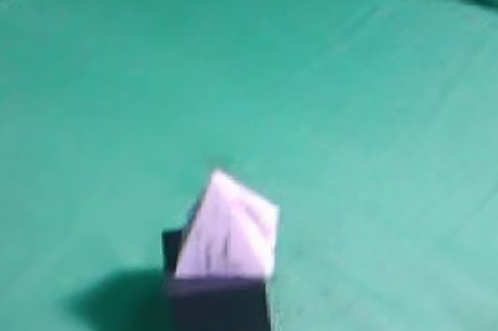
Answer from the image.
Width-wise, the pyramid @ (x=231, y=235) comes in at 5.4 centimetres.
The camera depth at the cube @ (x=219, y=310) is 54.2 centimetres.
The pyramid @ (x=231, y=235) lies at roughly 53.0 centimetres from the camera.
